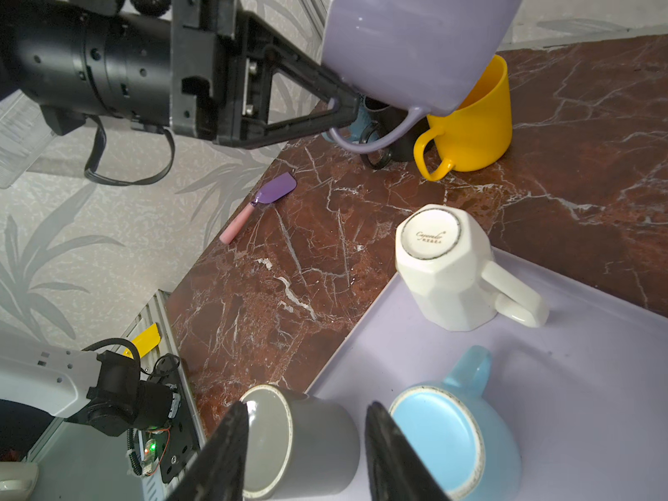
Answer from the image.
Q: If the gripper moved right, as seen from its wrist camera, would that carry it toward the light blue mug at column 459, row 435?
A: yes
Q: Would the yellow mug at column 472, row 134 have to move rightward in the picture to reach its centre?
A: no
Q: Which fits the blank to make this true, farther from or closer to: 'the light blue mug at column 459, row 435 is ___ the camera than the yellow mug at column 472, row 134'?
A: closer to
